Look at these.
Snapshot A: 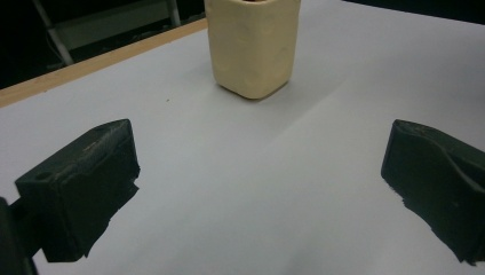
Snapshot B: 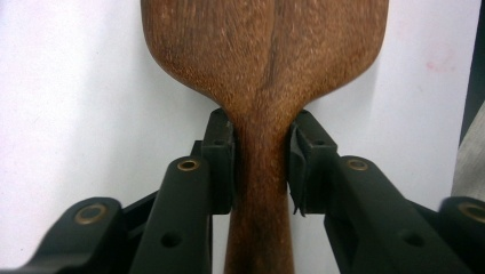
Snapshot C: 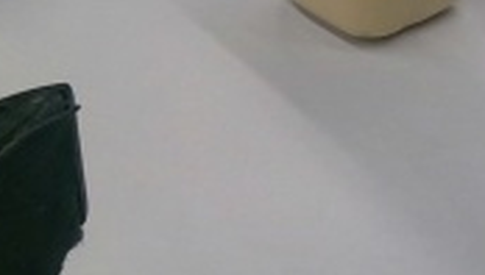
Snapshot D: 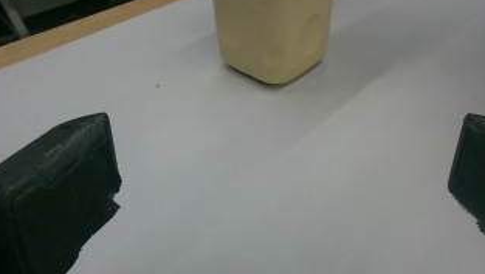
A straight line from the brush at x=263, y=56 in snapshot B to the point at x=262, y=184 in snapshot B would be 4.2 cm long.
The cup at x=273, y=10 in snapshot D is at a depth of 24.4 cm.
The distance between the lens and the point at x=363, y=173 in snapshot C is 23.5 cm.
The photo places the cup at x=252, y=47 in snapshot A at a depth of 24.7 cm.
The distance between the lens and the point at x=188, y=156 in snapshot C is 25.3 cm.
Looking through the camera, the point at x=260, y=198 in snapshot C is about 23.3 cm away.
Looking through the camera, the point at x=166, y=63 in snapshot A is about 37.8 cm away.
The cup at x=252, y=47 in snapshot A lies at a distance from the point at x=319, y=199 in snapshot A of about 15.7 cm.
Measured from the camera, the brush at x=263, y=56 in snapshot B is 8.1 cm away.
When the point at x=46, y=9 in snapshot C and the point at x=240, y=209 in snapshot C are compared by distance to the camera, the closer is the point at x=240, y=209 in snapshot C.
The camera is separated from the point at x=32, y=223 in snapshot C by 8.0 cm.
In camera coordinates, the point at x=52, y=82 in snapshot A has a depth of 38.3 cm.
